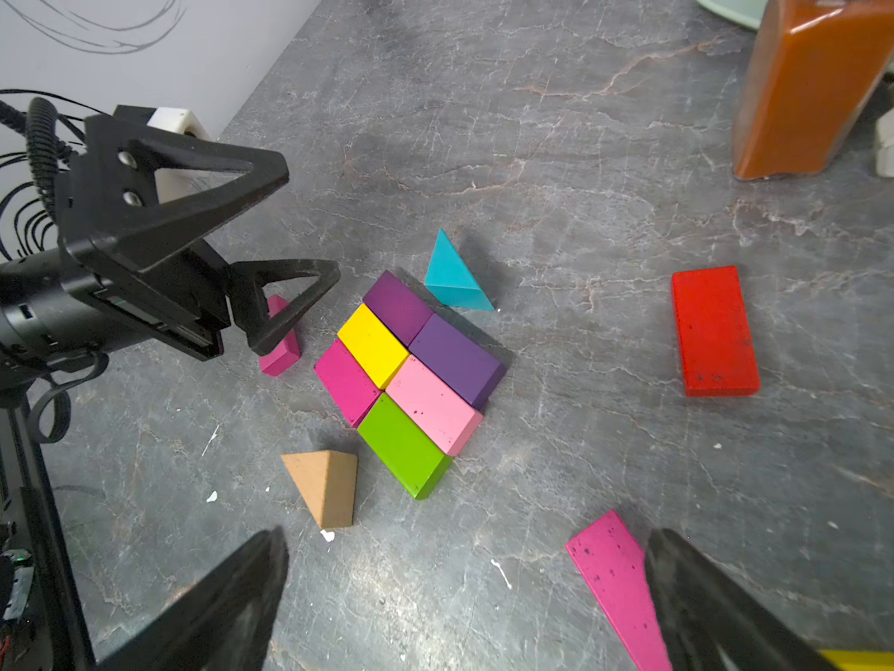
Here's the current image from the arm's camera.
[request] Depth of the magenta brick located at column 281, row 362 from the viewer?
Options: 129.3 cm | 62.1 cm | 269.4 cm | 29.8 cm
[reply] 29.8 cm
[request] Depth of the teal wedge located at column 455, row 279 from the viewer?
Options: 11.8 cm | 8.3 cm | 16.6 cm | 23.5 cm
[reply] 23.5 cm
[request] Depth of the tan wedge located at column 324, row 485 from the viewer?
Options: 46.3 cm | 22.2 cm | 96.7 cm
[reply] 22.2 cm
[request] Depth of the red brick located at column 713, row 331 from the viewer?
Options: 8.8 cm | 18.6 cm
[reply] 18.6 cm
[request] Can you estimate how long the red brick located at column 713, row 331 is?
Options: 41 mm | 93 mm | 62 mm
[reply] 62 mm
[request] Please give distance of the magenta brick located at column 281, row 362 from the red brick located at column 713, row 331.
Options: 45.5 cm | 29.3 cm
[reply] 29.3 cm
